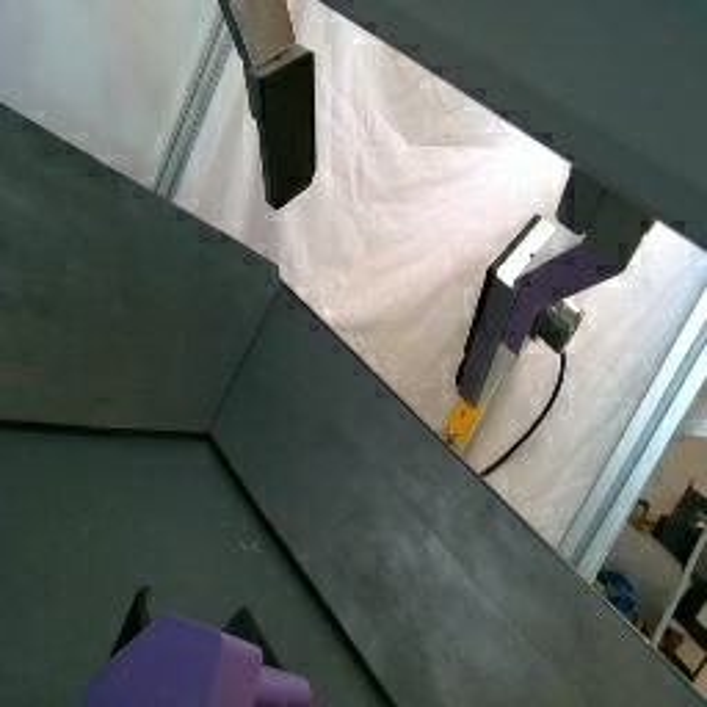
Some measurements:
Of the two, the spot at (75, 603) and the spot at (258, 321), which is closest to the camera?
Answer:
spot at (75, 603)
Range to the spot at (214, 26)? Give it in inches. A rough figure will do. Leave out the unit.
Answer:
36
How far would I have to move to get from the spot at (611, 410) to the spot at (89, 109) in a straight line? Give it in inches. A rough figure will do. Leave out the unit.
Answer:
38
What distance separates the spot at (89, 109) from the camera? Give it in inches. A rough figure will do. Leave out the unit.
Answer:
33
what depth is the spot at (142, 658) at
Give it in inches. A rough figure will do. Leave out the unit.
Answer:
6
